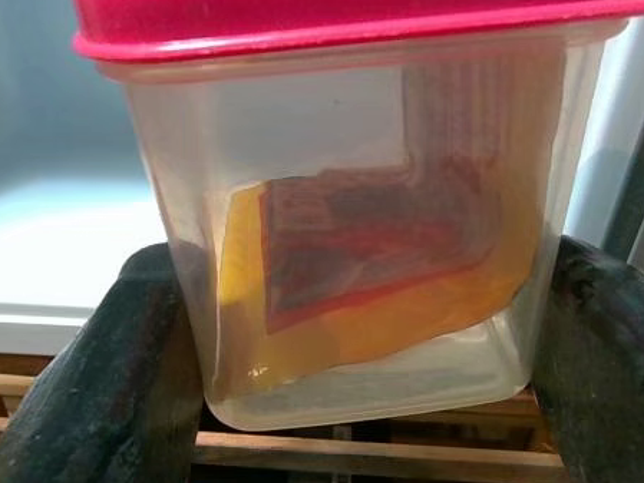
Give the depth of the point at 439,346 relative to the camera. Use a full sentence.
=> From where the picture was taken, the point at 439,346 is about 88 mm away.
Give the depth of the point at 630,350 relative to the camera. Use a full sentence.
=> The distance between the lens and the point at 630,350 is 66 mm.
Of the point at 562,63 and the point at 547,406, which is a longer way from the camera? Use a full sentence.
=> Given the point at 562,63 and the point at 547,406, the farther one from the lens is the point at 547,406.
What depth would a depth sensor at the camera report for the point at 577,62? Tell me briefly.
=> The scene depth at the point at 577,62 is 65 mm.
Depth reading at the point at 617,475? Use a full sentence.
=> The point at 617,475 appears at a camera distance of 68 mm.
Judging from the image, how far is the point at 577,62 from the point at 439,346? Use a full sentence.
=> The estimated distance from the point at 439,346 to the point at 577,62 is 44 mm.
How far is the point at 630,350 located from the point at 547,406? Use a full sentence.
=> Between the point at 630,350 and the point at 547,406, the distance is 24 mm.
